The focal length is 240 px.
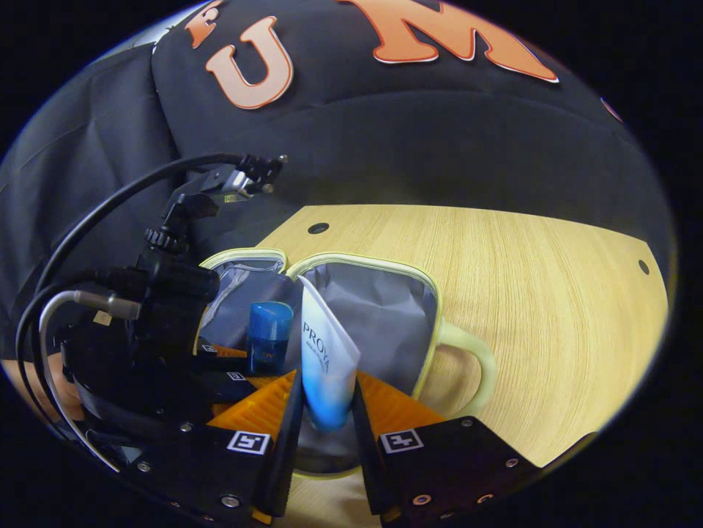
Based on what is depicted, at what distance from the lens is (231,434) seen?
2.16 inches

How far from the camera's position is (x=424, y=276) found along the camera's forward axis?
10.55 inches

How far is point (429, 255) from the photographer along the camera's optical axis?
0.406 meters

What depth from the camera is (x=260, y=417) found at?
0.078 metres

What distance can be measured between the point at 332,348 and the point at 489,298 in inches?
11.39

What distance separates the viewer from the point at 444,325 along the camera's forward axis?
232mm

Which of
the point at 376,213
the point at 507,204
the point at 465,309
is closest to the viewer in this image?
the point at 465,309

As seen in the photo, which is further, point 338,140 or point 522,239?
point 338,140

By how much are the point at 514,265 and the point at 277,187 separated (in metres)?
0.628

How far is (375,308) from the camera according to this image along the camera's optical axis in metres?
0.320

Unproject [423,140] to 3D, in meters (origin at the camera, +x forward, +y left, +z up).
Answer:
(0.389, -0.149, 0.272)

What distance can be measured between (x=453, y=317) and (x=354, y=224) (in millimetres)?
344

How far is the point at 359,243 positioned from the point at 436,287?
0.261 meters

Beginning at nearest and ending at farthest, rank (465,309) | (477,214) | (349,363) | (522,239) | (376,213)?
(349,363) < (465,309) < (522,239) < (477,214) < (376,213)

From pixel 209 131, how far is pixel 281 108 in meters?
0.295

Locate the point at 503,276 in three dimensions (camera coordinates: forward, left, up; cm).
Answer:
(32.3, -24.7, -2.1)

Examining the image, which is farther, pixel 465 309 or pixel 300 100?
pixel 300 100

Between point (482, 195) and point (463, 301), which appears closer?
point (463, 301)

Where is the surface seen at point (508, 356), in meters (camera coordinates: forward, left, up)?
(0.222, -0.199, -0.123)

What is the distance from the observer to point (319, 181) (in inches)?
22.47

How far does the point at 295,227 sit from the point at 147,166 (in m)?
0.608

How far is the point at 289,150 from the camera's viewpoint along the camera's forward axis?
0.513 meters

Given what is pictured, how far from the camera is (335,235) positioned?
0.527m
